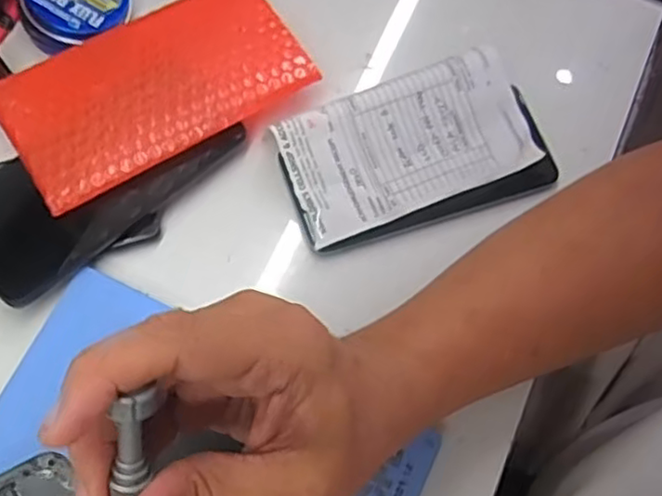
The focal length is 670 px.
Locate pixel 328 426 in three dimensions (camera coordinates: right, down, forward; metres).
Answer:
(-0.001, 0.063, 0.228)

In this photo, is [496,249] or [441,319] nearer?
[441,319]

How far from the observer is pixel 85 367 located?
18.9cm

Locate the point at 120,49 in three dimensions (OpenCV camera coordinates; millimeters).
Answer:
(-125, -115, 404)

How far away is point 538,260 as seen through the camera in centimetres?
32.2

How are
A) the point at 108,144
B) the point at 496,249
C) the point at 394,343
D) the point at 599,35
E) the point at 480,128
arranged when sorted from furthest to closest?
1. the point at 599,35
2. the point at 480,128
3. the point at 108,144
4. the point at 496,249
5. the point at 394,343

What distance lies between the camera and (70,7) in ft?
1.360

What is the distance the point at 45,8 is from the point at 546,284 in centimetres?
32.9

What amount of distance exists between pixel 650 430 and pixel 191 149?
0.308 meters

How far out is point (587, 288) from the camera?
31.5cm

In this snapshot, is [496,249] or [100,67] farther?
[100,67]

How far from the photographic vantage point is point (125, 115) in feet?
1.257

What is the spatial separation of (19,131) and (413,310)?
0.796 ft

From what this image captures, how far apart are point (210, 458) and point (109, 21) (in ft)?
0.983

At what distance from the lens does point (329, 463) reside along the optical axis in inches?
8.98

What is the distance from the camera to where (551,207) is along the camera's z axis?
0.350 meters

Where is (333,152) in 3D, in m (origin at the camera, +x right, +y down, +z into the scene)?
(0.001, -0.054, 0.399)

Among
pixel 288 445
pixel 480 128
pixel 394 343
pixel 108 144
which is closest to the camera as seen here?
pixel 288 445

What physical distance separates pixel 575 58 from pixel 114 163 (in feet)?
1.101

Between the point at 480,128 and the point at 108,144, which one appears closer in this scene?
the point at 108,144

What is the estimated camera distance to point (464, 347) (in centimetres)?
29.2

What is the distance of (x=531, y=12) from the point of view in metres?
0.502

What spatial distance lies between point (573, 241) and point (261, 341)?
182mm
